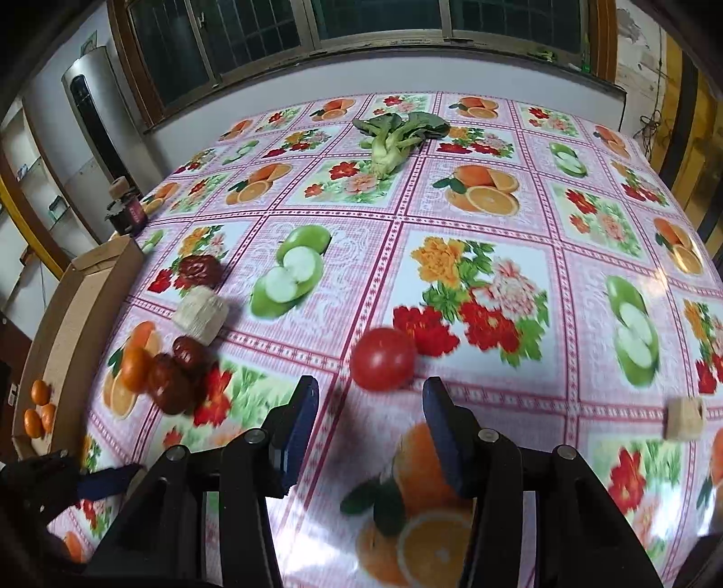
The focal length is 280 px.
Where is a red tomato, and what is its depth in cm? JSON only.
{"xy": [383, 358], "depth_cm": 12.0}
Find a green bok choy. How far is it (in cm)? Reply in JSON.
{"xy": [393, 136], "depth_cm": 25.1}
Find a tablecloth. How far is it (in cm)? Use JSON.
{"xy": [565, 272], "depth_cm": 15.6}
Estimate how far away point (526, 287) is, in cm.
15.5
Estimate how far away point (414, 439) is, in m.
0.119
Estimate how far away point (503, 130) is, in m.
0.289
